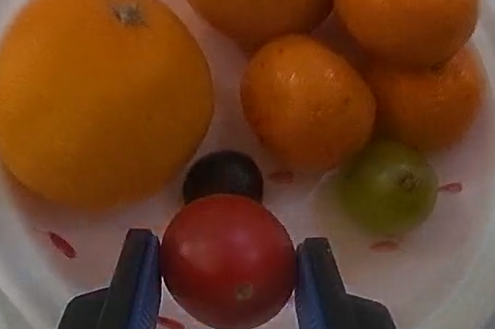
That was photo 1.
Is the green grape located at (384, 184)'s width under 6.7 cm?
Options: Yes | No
Yes
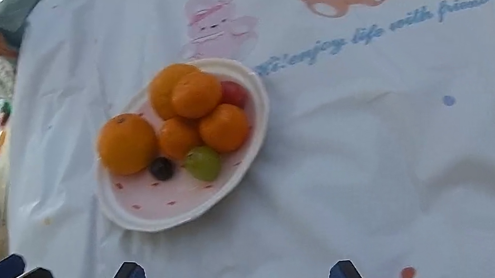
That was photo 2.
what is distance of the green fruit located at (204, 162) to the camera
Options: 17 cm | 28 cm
28 cm
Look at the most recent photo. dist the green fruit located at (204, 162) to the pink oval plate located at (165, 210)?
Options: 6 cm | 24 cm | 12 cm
6 cm
